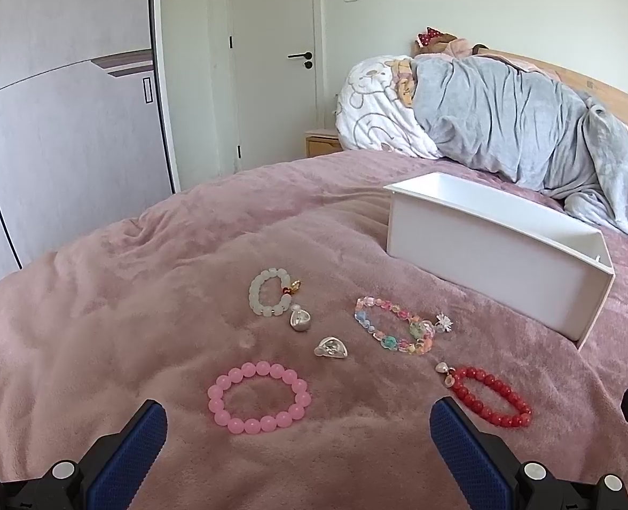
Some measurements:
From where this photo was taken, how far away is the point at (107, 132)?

Approximately 1257 millimetres.

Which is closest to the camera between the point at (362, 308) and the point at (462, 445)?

The point at (462, 445).

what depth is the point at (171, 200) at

Approximately 500 millimetres.

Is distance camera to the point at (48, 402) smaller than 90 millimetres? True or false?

False.

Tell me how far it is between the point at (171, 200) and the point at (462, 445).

Approximately 525 millimetres.

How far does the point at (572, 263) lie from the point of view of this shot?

Approximately 260 millimetres.

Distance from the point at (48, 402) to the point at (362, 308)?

Approximately 309 millimetres.

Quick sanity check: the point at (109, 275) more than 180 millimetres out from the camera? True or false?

True.

